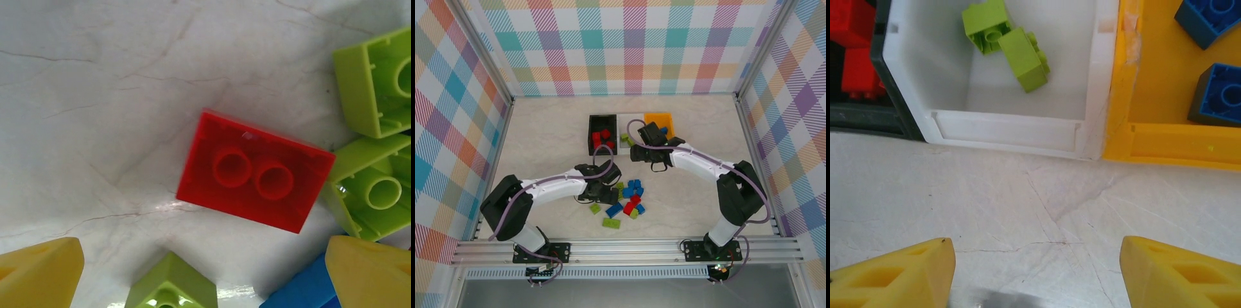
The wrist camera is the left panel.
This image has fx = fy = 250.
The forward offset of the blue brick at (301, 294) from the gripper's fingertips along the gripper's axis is 0.6 cm.
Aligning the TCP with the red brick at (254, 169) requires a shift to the right.
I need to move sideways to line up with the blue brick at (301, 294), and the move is 4.4 cm to the right.
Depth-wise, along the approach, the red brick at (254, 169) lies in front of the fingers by 1.1 cm.
